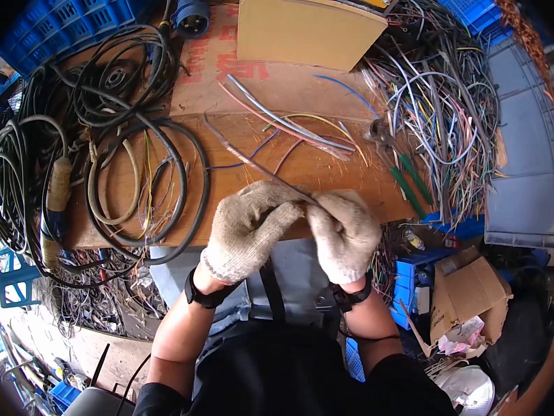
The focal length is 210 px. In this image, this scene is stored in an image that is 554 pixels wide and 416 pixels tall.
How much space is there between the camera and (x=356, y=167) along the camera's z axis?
0.323 metres

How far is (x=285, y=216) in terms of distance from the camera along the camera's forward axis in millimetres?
212

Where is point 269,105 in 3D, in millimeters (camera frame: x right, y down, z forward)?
(-12, -154, 292)

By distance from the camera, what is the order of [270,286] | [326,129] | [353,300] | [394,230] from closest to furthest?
[353,300], [326,129], [270,286], [394,230]

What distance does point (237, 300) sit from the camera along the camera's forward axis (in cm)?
39.9

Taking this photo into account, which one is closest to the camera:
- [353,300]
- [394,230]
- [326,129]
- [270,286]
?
[353,300]

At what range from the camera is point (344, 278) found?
0.819ft

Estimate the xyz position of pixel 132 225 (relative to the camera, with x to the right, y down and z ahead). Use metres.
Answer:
(-0.210, 0.024, 0.257)

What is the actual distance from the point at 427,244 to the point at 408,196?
1.142m

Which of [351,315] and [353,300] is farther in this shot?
[351,315]

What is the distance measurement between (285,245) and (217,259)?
0.267 m

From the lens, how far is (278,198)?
212mm

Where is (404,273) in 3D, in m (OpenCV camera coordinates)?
(0.681, 0.348, 0.950)

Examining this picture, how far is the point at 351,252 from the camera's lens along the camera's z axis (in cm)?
23.0

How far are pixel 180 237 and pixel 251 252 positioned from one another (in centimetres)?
12.4

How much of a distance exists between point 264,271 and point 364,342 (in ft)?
0.843

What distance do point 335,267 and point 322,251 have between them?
27 mm

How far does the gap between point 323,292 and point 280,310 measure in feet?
0.580

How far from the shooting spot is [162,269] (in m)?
0.406

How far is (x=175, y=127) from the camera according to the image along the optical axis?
26.8cm

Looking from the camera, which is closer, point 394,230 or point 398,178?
point 398,178

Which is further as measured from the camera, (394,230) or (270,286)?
(394,230)

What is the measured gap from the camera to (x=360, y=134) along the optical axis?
12.73 inches
